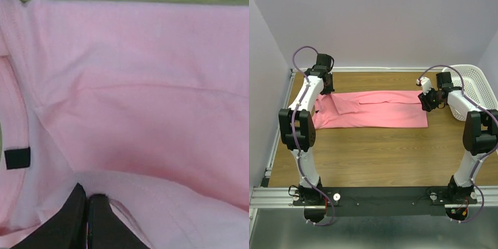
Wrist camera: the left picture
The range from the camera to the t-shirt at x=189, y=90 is 25.3 centimeters.
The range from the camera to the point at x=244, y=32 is 24.3 centimeters.
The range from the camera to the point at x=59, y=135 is 26.4 centimeters.
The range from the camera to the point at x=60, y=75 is 24.4 centimeters.
